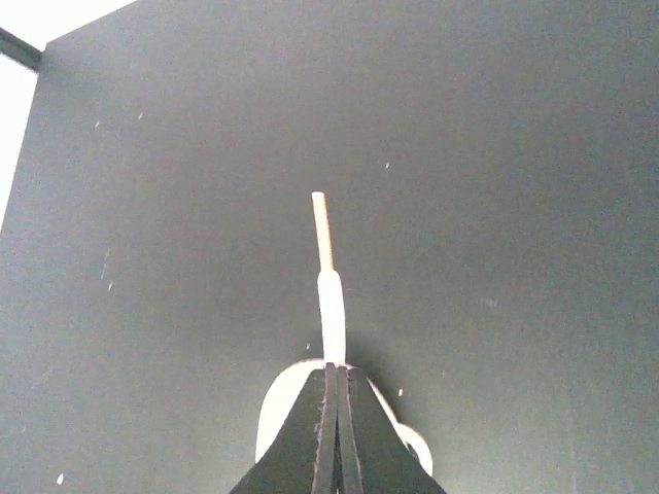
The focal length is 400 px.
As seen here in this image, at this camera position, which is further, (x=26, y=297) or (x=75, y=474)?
(x=26, y=297)

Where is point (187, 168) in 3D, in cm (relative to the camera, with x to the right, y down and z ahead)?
(-14.4, -8.4, 42.0)

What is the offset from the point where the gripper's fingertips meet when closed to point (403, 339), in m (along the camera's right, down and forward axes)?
(0.051, 0.030, 0.184)

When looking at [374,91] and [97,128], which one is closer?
[374,91]

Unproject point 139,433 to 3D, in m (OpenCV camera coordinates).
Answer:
(-0.174, 0.174, 0.374)

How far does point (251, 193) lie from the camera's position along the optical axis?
1.219 ft

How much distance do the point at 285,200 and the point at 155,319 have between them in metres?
0.179

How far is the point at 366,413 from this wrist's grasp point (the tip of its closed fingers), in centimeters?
2.8

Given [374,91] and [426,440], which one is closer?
[426,440]

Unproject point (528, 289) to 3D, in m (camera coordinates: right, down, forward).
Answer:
(0.127, 0.026, 0.251)

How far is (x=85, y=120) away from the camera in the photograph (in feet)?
1.757

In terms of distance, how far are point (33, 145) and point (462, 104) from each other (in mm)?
614

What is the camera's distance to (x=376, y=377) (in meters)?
0.283

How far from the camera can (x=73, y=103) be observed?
1.845 feet

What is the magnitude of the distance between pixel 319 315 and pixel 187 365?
141 mm

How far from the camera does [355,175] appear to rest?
325 millimetres

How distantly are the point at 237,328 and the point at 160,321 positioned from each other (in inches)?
3.78

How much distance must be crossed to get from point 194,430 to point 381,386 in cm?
17.7

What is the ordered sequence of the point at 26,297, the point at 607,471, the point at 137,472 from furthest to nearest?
1. the point at 26,297
2. the point at 137,472
3. the point at 607,471

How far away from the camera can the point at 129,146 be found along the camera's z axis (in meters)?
0.477

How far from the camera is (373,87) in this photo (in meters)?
0.335

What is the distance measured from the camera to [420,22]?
0.327 metres

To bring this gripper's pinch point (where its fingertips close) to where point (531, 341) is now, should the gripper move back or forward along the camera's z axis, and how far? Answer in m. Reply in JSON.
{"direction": "forward", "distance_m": 0.148}

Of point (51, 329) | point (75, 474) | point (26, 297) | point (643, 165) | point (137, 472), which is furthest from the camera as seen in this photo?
point (26, 297)

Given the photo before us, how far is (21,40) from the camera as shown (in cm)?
65.5

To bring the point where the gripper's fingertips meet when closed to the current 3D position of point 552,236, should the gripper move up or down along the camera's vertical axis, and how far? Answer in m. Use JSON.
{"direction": "up", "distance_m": 0.041}

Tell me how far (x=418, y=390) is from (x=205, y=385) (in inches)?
7.38
